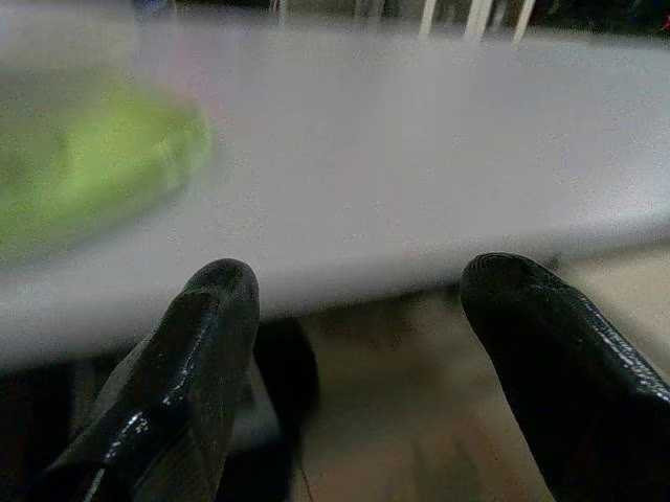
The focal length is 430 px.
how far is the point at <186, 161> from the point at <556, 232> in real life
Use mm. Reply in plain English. Straight-line distance, the point at <556, 232> to the point at <186, 161>: 190 mm.
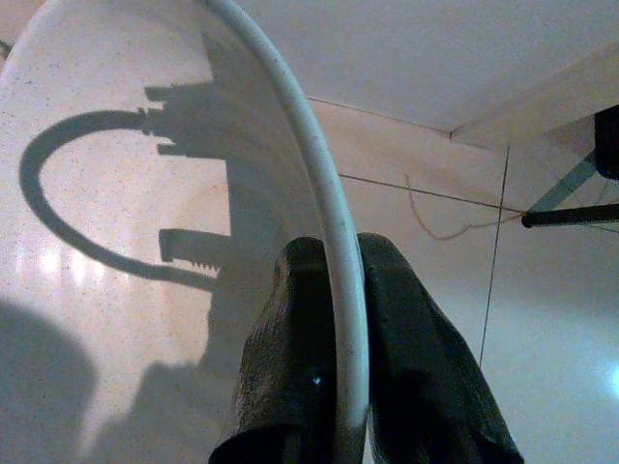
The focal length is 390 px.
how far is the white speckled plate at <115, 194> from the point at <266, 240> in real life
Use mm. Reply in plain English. Straight-line distance, the point at <266, 240> to the white speckled plate at <115, 194>: 59 mm.
